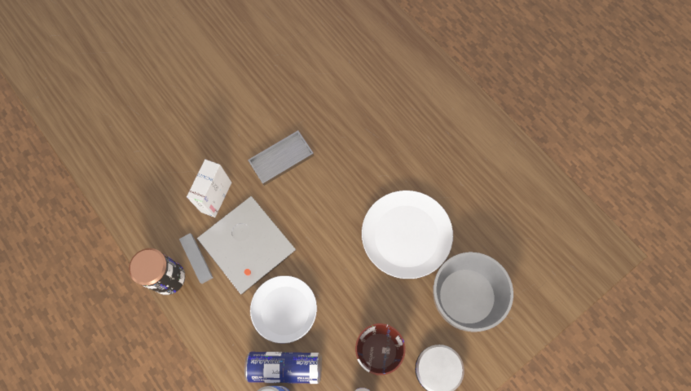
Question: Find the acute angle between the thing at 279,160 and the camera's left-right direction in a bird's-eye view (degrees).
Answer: 33 deg

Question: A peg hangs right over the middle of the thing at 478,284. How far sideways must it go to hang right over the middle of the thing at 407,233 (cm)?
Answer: 16.2 centimetres

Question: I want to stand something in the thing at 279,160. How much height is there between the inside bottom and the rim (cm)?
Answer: 1.2 centimetres

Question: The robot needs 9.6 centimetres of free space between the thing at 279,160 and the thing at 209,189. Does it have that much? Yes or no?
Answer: no

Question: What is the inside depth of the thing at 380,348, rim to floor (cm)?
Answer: 6.7 centimetres

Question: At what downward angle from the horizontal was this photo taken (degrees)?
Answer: 72 deg

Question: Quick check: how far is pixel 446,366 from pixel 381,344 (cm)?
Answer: 12.3 centimetres

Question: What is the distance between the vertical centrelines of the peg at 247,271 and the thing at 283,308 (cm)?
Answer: 10.3 centimetres

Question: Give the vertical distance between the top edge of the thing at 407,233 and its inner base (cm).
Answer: 1.8 centimetres

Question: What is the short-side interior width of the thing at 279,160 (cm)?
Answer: 5.5 centimetres

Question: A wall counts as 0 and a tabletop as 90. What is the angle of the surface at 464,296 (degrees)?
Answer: 90 deg

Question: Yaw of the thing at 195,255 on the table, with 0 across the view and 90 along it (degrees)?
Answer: 61 deg

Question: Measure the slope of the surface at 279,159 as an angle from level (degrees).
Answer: 0 deg

